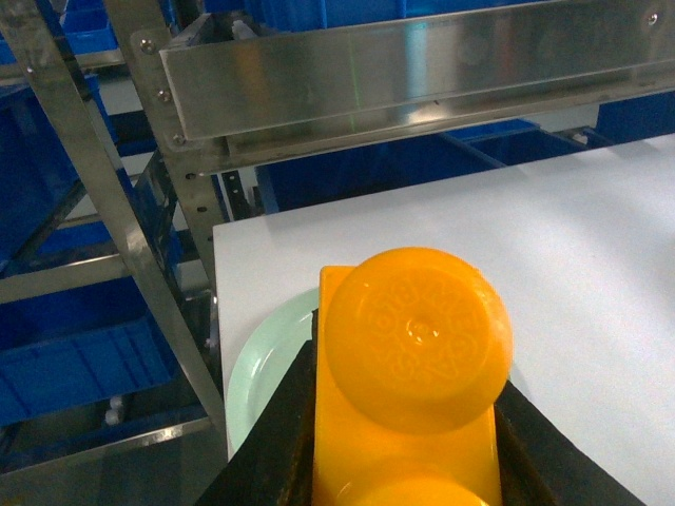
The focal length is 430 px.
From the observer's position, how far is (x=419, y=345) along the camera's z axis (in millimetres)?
62

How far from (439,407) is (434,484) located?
1.1 centimetres

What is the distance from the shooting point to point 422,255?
7.0 cm

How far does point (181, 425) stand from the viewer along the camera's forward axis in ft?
2.675

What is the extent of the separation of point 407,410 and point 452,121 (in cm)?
41.2

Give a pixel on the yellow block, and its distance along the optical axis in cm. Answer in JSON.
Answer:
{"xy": [411, 349], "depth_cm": 6.2}

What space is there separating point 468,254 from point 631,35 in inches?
10.19

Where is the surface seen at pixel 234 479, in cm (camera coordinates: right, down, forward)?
(-1.6, 3.1, 6.0)

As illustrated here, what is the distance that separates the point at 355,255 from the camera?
40.7 cm

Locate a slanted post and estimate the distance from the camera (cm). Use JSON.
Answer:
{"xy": [117, 211], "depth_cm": 49.9}

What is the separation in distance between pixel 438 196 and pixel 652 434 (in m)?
0.291

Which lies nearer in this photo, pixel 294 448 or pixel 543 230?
pixel 294 448

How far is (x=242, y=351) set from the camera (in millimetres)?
311

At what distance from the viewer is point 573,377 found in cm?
29.8

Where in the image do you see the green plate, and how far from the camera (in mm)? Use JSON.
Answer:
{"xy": [265, 359], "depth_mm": 314}

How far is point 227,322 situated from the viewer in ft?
1.158

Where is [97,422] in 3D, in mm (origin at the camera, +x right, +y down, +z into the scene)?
(-541, 349, 923)

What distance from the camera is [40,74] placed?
396 mm

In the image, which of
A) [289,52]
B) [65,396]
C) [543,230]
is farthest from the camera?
[65,396]

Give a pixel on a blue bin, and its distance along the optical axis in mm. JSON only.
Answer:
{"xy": [74, 364], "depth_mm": 799}

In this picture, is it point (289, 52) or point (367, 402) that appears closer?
point (367, 402)

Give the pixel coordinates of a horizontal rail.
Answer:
[422, 63]
